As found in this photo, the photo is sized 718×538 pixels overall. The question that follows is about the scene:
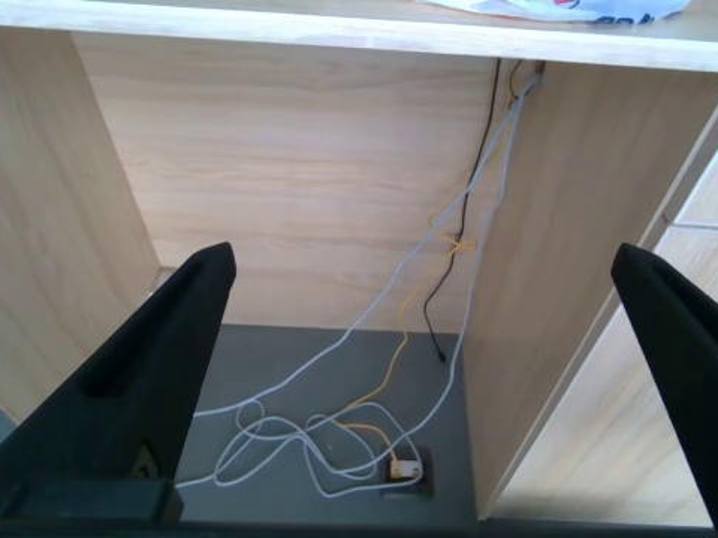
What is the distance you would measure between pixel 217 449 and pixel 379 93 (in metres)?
0.840

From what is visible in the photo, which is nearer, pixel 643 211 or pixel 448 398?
pixel 643 211

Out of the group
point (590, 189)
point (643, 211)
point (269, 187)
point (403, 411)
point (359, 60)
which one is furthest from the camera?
point (403, 411)

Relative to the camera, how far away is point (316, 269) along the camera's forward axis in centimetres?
120.9

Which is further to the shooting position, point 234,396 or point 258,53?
point 234,396

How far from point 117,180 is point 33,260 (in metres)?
0.294

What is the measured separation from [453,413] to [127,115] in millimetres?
933

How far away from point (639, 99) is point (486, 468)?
76.6 cm

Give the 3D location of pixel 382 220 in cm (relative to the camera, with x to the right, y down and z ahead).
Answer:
(5.3, -10.3, 108.8)

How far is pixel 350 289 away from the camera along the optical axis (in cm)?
124.8

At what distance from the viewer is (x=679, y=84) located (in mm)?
411

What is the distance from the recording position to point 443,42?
29.9 cm

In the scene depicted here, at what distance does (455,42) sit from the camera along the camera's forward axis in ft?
0.976

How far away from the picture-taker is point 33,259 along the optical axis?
0.775 m

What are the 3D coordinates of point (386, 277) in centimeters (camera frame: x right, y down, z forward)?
(7.0, 2.1, 120.6)

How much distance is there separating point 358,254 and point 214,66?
1.592 ft

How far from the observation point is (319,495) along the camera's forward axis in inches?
43.00

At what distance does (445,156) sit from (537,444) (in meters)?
0.538

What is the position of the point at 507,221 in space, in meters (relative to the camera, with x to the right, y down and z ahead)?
(0.278, -0.086, 0.923)

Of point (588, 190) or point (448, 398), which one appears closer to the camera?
point (588, 190)

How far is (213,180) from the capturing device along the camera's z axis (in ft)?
3.449

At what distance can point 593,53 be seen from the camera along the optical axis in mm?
298

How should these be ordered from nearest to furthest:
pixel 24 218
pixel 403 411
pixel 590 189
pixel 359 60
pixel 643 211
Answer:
pixel 643 211 < pixel 590 189 < pixel 24 218 < pixel 359 60 < pixel 403 411
